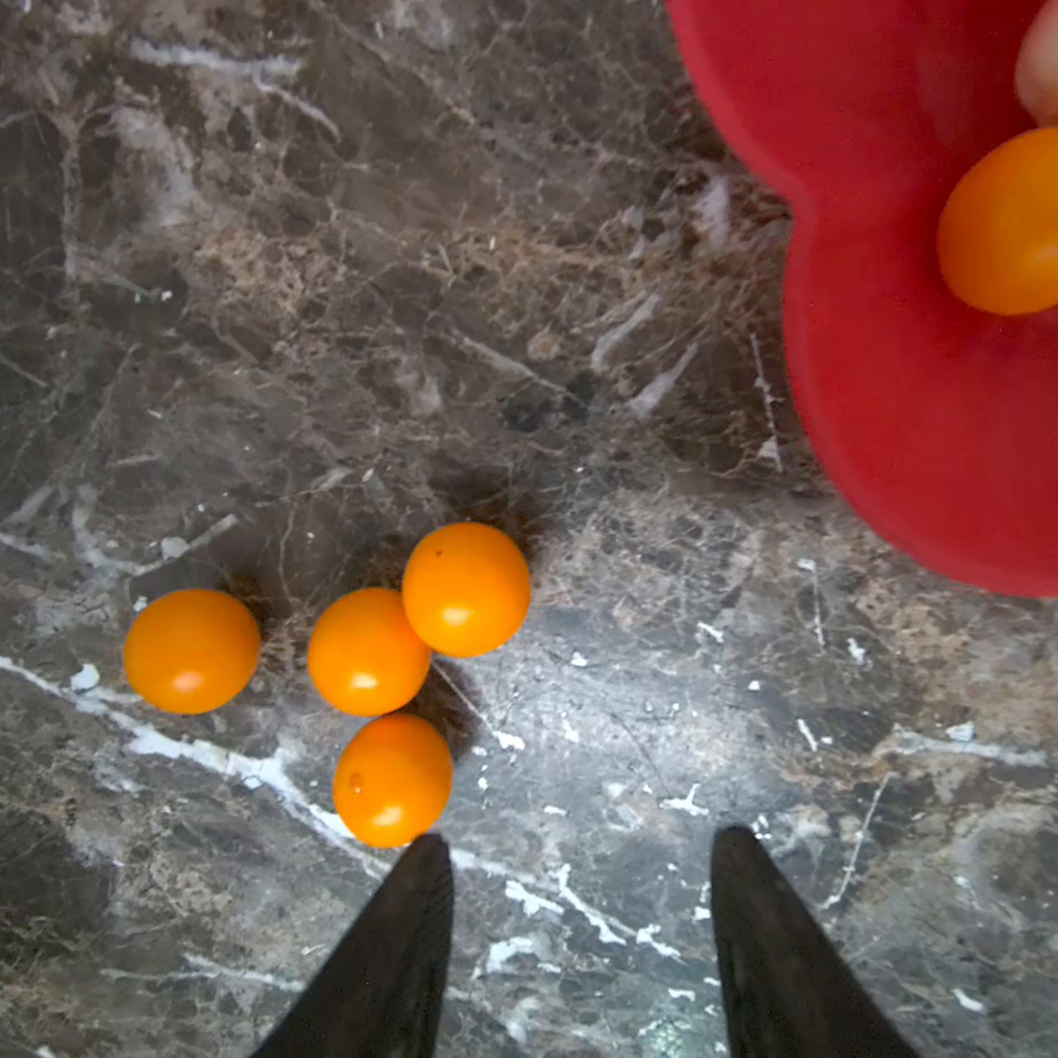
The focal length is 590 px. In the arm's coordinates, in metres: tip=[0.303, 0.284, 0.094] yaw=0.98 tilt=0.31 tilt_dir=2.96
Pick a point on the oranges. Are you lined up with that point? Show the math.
Oranges: pixel (368, 652)
Spot straight below the gripper: (621, 658)
Offset right in the picture: about -0.065 m
Offset up in the picture: about 0.008 m
Picture right, in the arm's axes = (cos(yaw), sin(yaw)) = (cos(0.98), sin(0.98)) = (0.557, 0.830)
Picture up, in the arm's axes = (-sin(yaw), cos(yaw)) = (-0.830, 0.557)
Move = offset right * picture right + offset up * picture up = -0.065 * (0.557, 0.830) + 0.008 * (-0.830, 0.557) = (-0.043, -0.049) m
Goal = tip + move = (0.303, 0.284) + (-0.043, -0.049) = (0.260, 0.235) m
Distance to move = sqrt((-0.043)^2 + (-0.049)^2) = 0.065 m
Lined up (within 0.02 m)? 0.065 >= 0.02, so no
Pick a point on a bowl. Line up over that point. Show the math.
Bowl: pixel (1020, 513)
Spot straight below the gripper: (621, 658)
Offset right in the picture: about 0.080 m
Offset up in the picture: about 0.049 m
Picture right, in the arm's axes = (cos(yaw), sin(yaw)) = (cos(0.98), sin(0.98)) = (0.557, 0.830)
Picture up, in the arm's axes = (-sin(yaw), cos(yaw)) = (-0.830, 0.557)
Move = offset right * picture right + offset up * picture up = 0.080 * (0.557, 0.830) + 0.049 * (-0.830, 0.557) = (0.004, 0.094) m
Goal = tip + move = (0.303, 0.284) + (0.004, 0.094) = (0.307, 0.378) m
Distance to move = sqrt(0.004^2 + 0.094^2) = 0.094 m
Lined up to begin with (within 0.02 m)? 0.094 >= 0.02, so no
